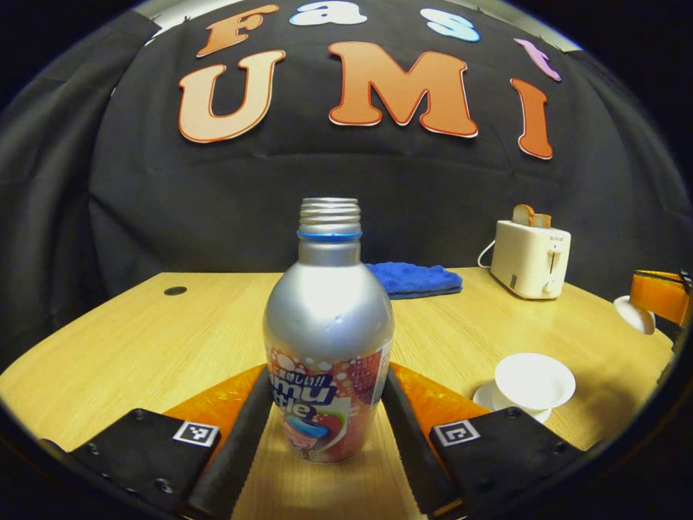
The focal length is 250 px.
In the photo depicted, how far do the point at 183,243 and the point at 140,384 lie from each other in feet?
1.331

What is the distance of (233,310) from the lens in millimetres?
350

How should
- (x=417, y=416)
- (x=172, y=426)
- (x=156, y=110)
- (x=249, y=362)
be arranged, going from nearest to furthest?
(x=172, y=426) → (x=417, y=416) → (x=249, y=362) → (x=156, y=110)

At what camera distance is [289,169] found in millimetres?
452

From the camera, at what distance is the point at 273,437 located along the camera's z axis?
134mm

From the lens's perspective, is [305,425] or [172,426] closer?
[172,426]

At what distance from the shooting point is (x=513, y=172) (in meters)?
0.484

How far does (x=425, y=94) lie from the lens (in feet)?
1.341

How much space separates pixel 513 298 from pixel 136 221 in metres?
0.829

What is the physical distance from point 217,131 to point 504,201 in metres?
0.679

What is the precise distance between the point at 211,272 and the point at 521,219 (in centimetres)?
69.9

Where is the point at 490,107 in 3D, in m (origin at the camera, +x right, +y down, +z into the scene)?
(0.368, -0.421, 0.422)

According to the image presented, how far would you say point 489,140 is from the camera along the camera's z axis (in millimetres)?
450

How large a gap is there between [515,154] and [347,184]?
45.2 cm

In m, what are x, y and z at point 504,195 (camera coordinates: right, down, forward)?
(0.394, -0.177, 0.504)

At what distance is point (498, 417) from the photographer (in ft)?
0.205

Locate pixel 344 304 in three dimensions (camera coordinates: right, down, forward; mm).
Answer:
(-1, 19, 92)

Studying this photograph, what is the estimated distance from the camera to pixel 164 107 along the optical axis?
0.362 meters

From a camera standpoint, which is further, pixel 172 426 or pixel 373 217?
pixel 373 217

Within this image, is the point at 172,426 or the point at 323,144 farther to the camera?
the point at 323,144

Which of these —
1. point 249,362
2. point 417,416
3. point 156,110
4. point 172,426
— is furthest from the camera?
point 156,110

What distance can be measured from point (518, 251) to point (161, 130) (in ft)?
2.693

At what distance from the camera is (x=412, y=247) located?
21.02 inches
